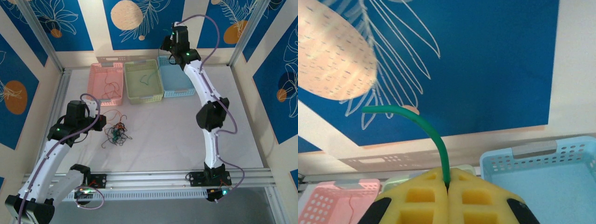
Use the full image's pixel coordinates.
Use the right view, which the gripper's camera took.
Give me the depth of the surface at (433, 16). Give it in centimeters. Approximately 19.5 cm.
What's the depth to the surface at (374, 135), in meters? Approximately 0.396 m.
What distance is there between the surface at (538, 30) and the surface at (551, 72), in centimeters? Approximately 6.5 cm.
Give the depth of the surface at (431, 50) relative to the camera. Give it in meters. Approximately 0.227 m.
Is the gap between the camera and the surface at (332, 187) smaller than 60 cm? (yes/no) Yes.
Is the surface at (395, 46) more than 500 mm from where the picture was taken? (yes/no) No.
